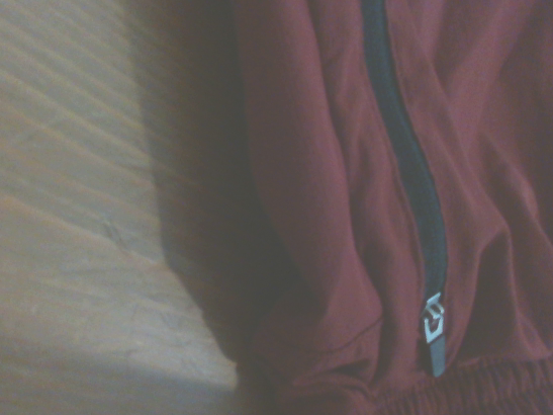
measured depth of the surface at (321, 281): 0.12 m
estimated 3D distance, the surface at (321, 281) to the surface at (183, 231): 0.03 m
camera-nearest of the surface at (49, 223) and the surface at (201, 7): the surface at (49, 223)
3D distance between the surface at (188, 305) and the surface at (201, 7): 0.06 m
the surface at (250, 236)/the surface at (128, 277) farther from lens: the surface at (250, 236)
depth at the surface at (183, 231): 0.12 m
